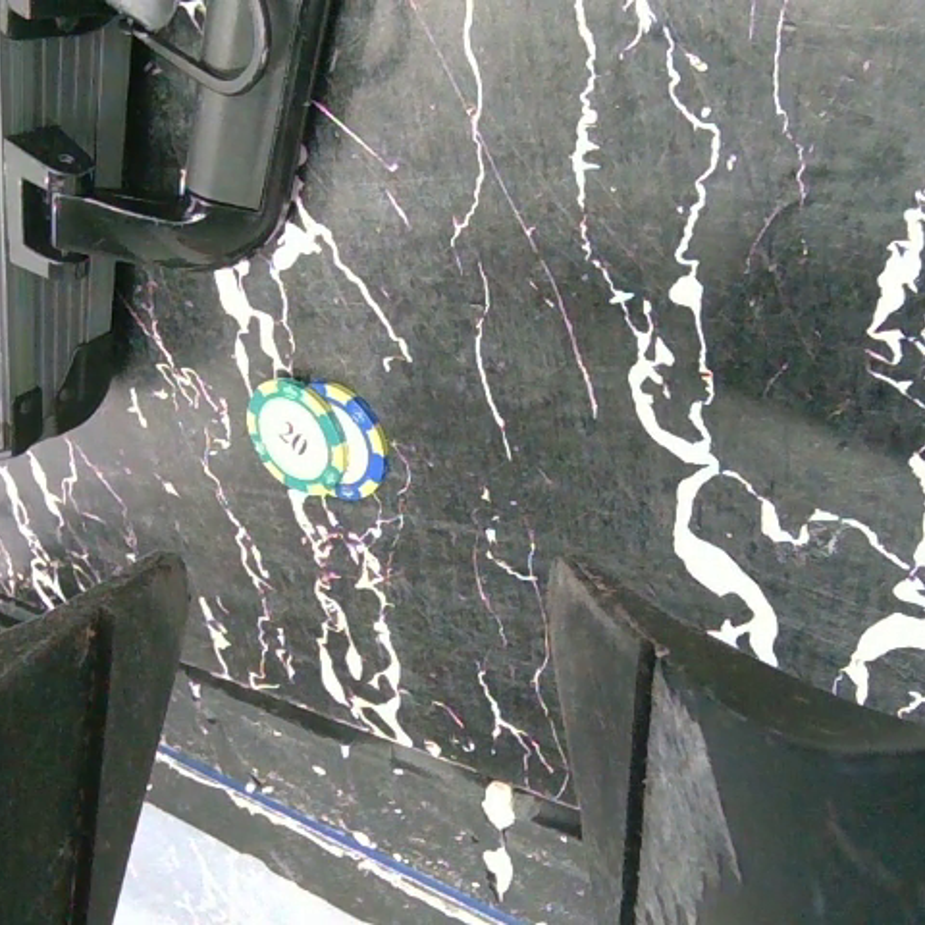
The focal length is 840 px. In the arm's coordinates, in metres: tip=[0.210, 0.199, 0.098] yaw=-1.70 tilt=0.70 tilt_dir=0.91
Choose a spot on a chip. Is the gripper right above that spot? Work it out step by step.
Chip: at (293, 424)
Where the gripper would land: (570, 399)
Error right in the image ≈ -0.088 m
Error up in the image ≈ -0.031 m
Image right, in the arm's axes = (cos(yaw), sin(yaw)) = (cos(-1.70), sin(-1.70)) = (-0.129, -0.992)
Image up, in the arm's axes = (-sin(yaw), cos(yaw)) = (0.992, -0.129)
Move = error right * image right + error up * image up = -0.088 * (-0.129, -0.992) + (-0.031) * (0.992, -0.129) = (-0.019, 0.091) m
New position = tip + move = (0.210, 0.199) + (-0.019, 0.091) = (0.191, 0.290) m
Distance to move = sqrt((-0.019)^2 + 0.091^2) = 0.093 m
Lined up (within 0.02 m)? 0.093 >= 0.02, so no
